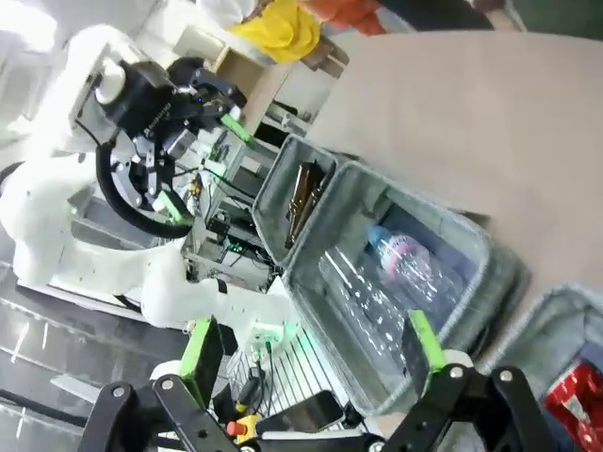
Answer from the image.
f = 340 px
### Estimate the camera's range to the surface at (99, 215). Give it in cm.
about 464.9 cm

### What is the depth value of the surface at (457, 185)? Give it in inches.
about 17.1 in

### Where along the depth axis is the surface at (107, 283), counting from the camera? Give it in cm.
about 68.5 cm

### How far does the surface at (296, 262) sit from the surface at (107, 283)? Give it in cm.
about 46.2 cm

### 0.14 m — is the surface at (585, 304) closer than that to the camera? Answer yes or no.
no

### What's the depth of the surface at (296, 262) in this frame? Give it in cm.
about 53.0 cm

